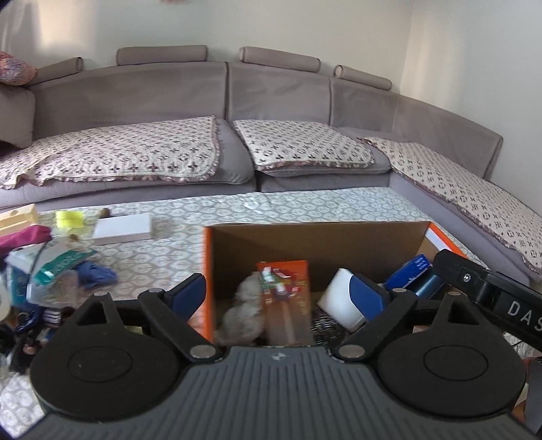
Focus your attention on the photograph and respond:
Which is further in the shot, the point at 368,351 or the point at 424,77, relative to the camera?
the point at 424,77

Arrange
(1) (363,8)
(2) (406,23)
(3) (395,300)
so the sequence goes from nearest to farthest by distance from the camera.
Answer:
(3) (395,300)
(1) (363,8)
(2) (406,23)

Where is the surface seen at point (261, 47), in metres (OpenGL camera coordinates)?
(-0.099, 0.879, -1.084)

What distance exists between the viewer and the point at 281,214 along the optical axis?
368 millimetres

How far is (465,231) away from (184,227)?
82.7 centimetres

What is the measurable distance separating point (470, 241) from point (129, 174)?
3.419 ft

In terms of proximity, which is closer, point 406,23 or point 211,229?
point 211,229

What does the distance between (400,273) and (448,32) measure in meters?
1.78

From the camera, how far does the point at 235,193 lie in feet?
2.38

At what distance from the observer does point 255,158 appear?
0.76 meters

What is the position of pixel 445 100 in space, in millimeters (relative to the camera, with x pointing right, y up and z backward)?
(1035, 744, -1211)

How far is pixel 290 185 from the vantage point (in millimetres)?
793

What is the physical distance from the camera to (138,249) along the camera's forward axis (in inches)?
10.41

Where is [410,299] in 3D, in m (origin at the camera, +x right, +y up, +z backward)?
(0.048, -0.030, -0.083)

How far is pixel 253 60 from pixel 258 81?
11.4 centimetres

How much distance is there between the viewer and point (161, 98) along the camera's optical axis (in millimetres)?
981

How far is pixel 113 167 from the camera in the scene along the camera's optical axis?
553 millimetres

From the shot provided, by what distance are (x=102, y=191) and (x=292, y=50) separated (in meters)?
1.15

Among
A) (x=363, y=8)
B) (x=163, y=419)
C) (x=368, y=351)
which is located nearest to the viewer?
(x=163, y=419)

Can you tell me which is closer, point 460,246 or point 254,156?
point 460,246

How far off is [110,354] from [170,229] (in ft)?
0.90

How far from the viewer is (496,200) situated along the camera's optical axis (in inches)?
28.80

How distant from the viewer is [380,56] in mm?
1323
